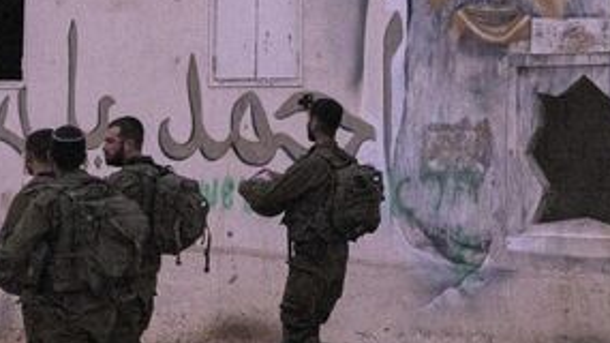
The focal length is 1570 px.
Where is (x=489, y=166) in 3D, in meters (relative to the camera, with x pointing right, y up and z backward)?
(1.08, 0.03, -9.28)

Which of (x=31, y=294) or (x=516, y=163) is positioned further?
(x=516, y=163)

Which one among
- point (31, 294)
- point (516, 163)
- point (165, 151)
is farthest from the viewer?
point (165, 151)

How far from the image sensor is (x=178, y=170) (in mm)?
10774

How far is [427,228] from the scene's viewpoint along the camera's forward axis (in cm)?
954

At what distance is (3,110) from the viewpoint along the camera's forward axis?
38.0ft

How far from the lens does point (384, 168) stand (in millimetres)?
9749

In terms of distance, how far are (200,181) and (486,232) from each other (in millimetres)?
2260

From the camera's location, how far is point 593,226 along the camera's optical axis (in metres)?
8.89

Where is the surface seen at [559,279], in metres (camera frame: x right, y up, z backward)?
(1.44, -0.61, -8.97)

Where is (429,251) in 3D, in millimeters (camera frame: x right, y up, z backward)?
(750, -484, -9528)

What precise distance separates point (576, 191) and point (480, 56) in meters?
1.01

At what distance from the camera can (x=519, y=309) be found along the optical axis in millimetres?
9143

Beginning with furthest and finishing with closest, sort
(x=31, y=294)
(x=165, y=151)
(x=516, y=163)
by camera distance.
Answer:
(x=165, y=151) → (x=516, y=163) → (x=31, y=294)

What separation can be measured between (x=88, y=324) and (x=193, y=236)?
989 millimetres

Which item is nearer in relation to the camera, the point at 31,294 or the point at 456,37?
the point at 31,294

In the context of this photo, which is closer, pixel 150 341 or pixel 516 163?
pixel 516 163

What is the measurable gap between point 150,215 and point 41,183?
94cm

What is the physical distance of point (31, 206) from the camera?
6.62 meters

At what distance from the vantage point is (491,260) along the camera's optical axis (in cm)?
926

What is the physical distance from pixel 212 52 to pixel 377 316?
2.16m

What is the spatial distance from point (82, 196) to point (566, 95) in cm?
336

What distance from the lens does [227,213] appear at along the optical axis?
412 inches
